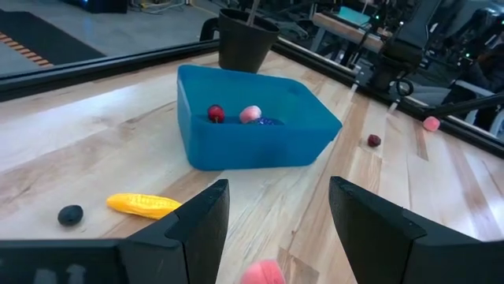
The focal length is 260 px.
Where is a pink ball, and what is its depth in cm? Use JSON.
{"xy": [250, 113], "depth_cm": 35.7}
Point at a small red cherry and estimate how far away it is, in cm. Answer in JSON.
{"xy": [216, 111], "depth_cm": 35.1}
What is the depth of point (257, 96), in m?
0.377
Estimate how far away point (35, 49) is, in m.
1.897
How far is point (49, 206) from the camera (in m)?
0.200
